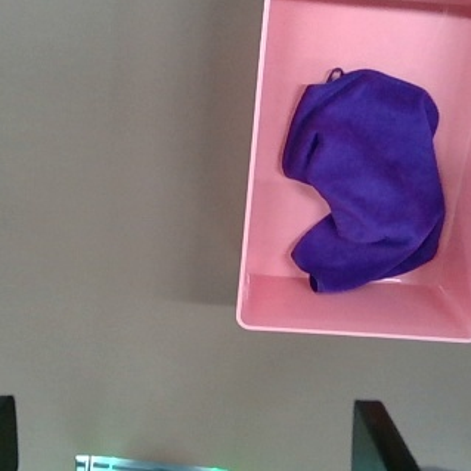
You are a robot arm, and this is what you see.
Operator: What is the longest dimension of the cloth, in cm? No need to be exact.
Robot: 22
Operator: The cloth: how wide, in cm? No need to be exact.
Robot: 14
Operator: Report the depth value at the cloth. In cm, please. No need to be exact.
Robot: 57
